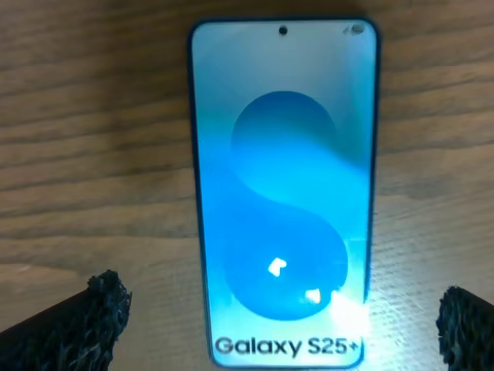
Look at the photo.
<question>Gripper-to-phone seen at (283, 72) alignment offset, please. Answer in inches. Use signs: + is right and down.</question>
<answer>(+0.0, -2.1)</answer>
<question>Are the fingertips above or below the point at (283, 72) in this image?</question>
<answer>below</answer>
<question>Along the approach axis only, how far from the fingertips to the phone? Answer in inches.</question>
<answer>2.7</answer>
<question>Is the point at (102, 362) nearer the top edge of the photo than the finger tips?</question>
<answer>no</answer>
